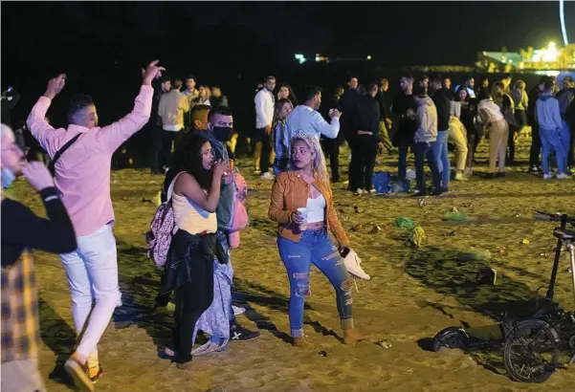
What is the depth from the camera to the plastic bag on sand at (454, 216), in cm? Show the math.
Opposite edges: (442, 217), (467, 218)
True size parallel to the image plane ≈ 35.9 cm
Apparent size = √((467 − 442)² + (218 − 217)²) = 25 px
Focal length ≈ 750 px
Distance from the camera = focal length × true size / apparent size = 750 × 35.9 / 25 = 1077.0 cm
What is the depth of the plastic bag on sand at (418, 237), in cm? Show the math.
Opposite edges: (418, 225), (418, 247)
True size parallel to the image plane ≈ 26.2 cm
Apparent size = 247 − 225 = 22 px
Distance from the camera = focal length × true size / apparent size = 750 × 26.2 / 22 = 893.2 cm
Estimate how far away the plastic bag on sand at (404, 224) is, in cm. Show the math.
Opposite edges: (393, 220), (415, 225)
True size parallel to the image plane ≈ 30.0 cm
Apparent size = √((415 − 393)² + (225 − 220)²) = 23 px
Distance from the camera = focal length × true size / apparent size = 750 × 30.0 / 23 = 978.3 cm
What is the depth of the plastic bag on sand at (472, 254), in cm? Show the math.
Opposite edges: (457, 254), (490, 253)
True size parallel to the image plane ≈ 37.9 cm
Apparent size = √((490 − 457)² + (254 − 253)²) = 33 px
Distance from the camera = focal length × true size / apparent size = 750 × 37.9 / 33 = 861.4 cm
